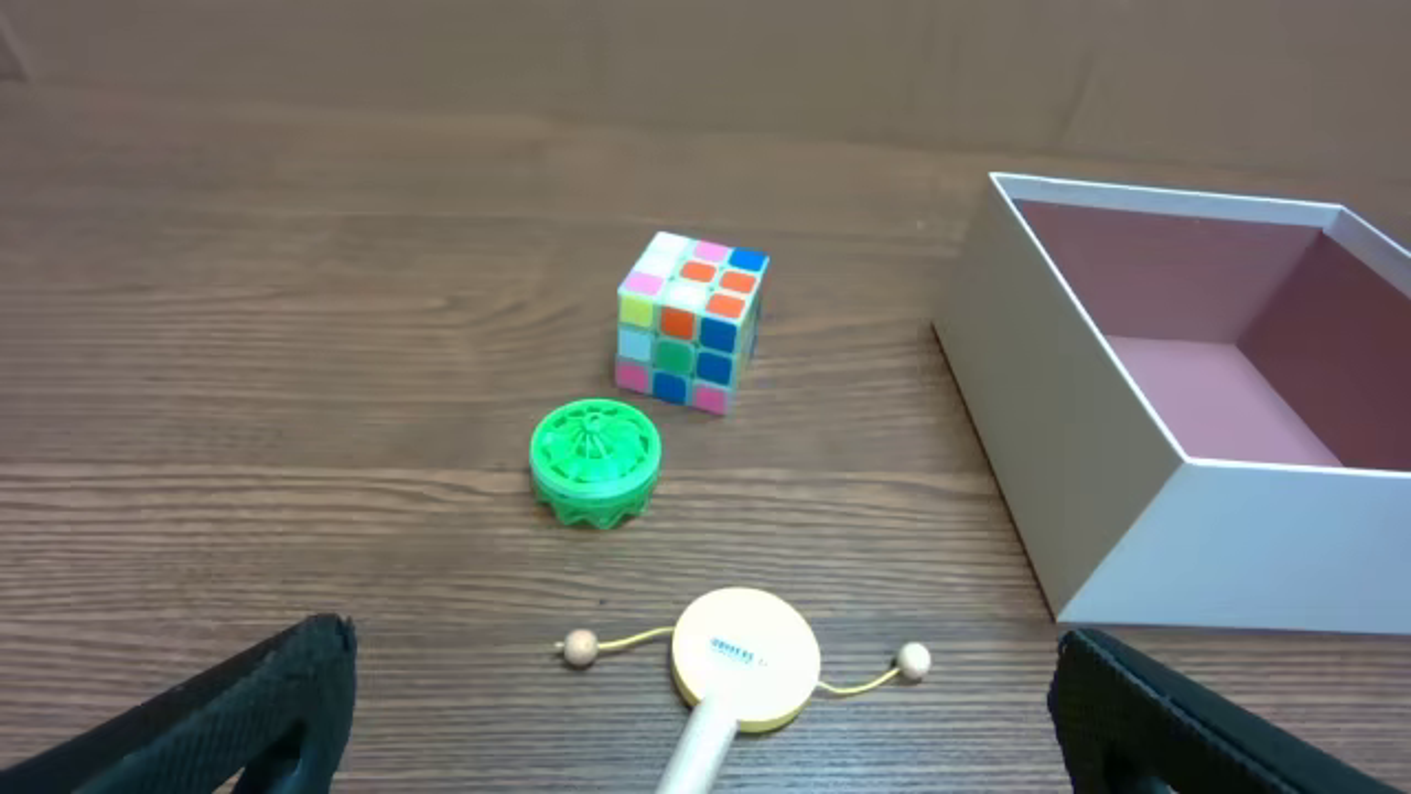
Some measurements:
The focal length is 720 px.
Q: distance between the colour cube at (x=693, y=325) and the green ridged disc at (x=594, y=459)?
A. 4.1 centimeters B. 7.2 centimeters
B.
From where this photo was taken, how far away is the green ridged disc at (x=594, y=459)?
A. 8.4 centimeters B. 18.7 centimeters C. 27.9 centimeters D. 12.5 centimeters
C.
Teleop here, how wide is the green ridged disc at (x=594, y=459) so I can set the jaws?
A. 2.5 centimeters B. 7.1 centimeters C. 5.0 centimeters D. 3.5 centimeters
C.
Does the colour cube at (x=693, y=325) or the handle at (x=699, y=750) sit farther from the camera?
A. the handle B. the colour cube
B.
